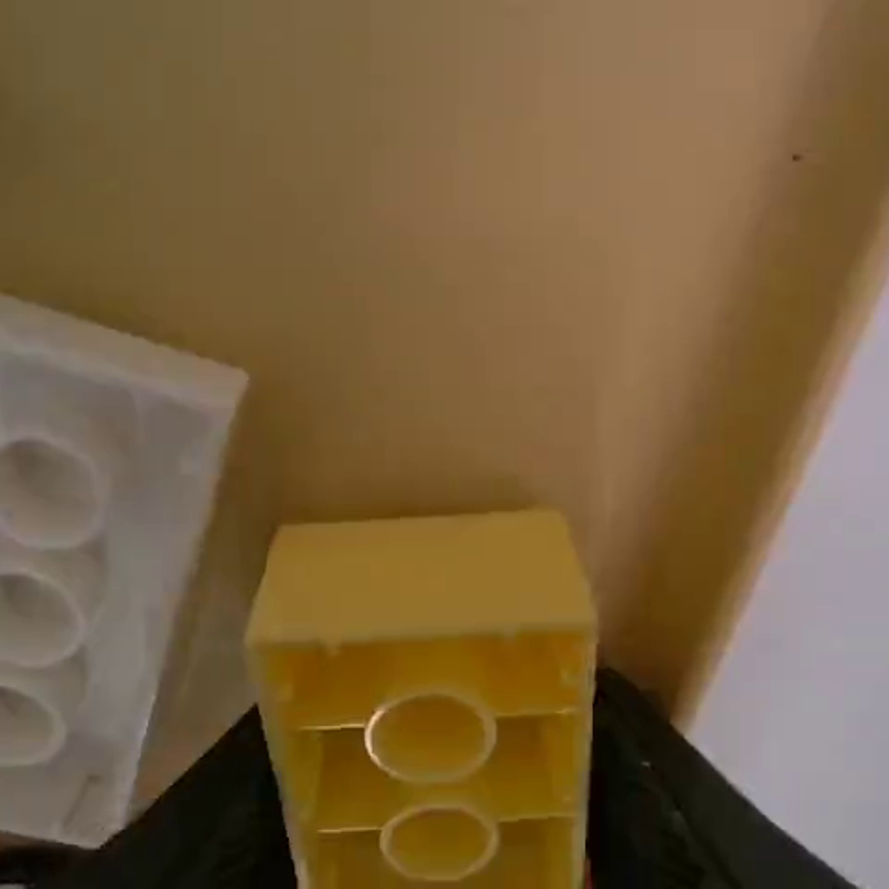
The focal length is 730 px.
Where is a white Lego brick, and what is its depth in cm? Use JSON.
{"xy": [37, 558], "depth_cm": 7.6}
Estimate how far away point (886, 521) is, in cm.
9.4
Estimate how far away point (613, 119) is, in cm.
6.9
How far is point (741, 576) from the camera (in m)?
0.09
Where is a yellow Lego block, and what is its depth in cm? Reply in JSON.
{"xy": [426, 580], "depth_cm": 7.2}
